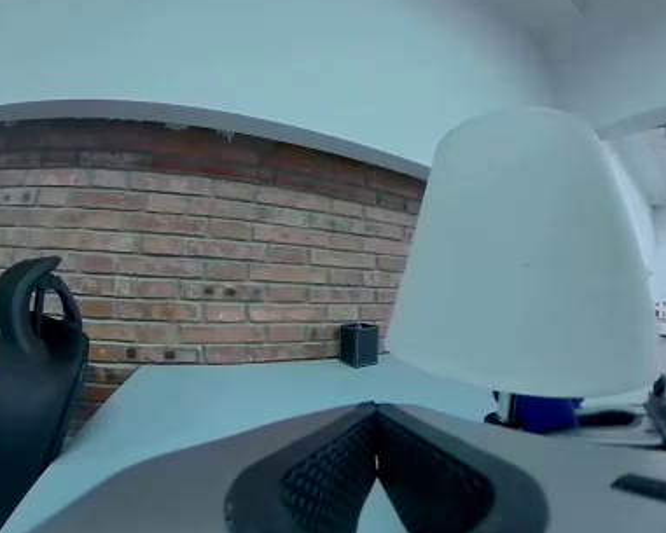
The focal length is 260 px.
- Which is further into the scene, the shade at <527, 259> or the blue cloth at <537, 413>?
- the blue cloth
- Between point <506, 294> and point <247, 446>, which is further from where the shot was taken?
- point <506, 294>
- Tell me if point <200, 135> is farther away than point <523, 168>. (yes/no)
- yes
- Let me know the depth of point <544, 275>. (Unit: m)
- ~0.11 m
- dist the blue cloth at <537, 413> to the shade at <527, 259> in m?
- ~0.15 m
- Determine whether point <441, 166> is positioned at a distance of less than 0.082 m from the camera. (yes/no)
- no
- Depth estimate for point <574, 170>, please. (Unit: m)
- ~0.11 m
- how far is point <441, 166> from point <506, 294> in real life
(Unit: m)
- ~0.10 m
